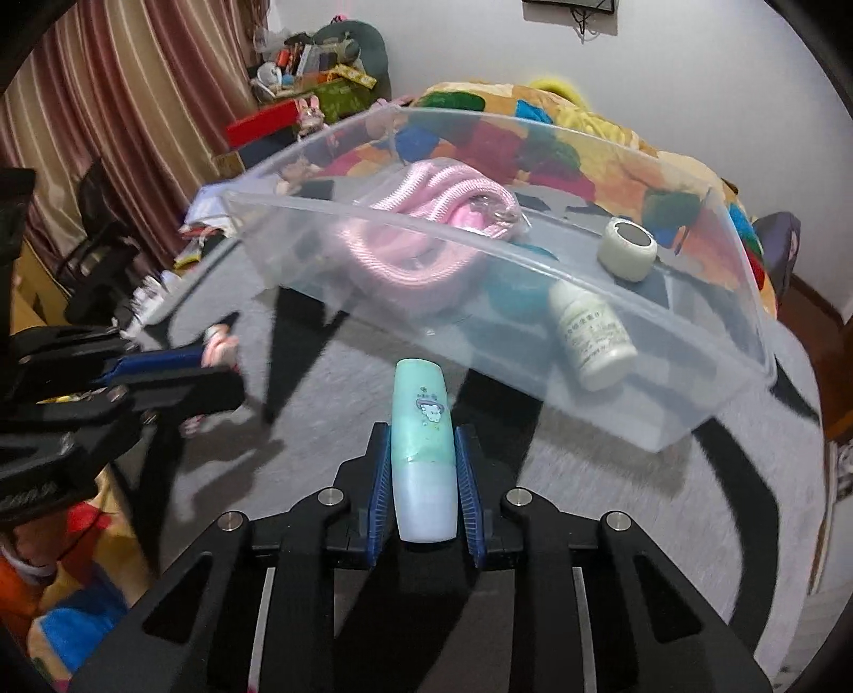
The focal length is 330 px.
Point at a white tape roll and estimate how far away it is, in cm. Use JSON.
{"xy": [629, 249], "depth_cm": 15.9}
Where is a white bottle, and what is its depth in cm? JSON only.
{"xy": [596, 343], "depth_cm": 9.3}
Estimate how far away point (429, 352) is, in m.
0.16
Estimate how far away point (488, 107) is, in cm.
53.1
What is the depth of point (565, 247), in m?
0.20
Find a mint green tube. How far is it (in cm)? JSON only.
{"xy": [421, 429], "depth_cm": 10.7}
